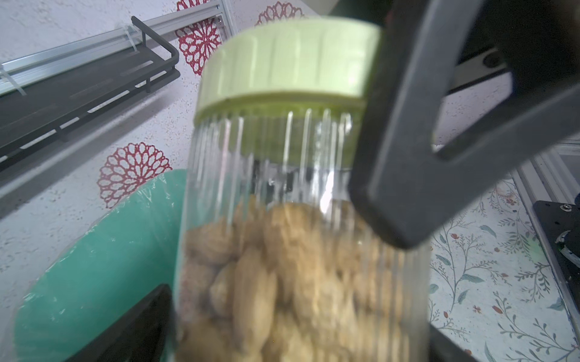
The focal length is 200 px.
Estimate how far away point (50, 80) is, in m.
0.32
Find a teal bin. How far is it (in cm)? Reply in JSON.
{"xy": [119, 261], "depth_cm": 24.3}
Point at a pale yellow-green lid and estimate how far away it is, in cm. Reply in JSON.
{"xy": [304, 55], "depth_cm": 4.6}
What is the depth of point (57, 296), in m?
0.20
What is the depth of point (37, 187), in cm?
33.3
